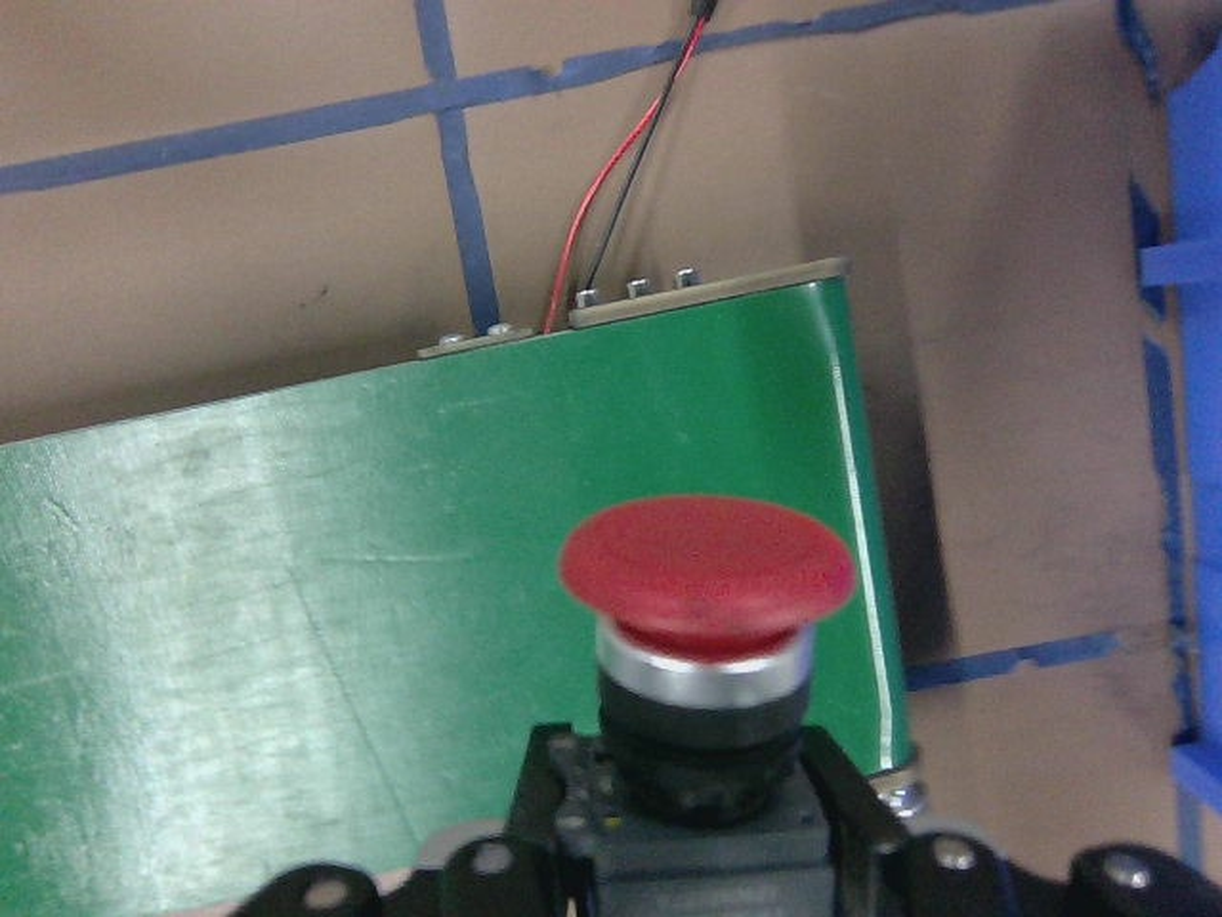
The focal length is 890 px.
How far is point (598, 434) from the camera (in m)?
0.255
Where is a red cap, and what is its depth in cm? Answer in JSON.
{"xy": [701, 577], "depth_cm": 12.8}
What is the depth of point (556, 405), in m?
0.254
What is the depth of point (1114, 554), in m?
0.338
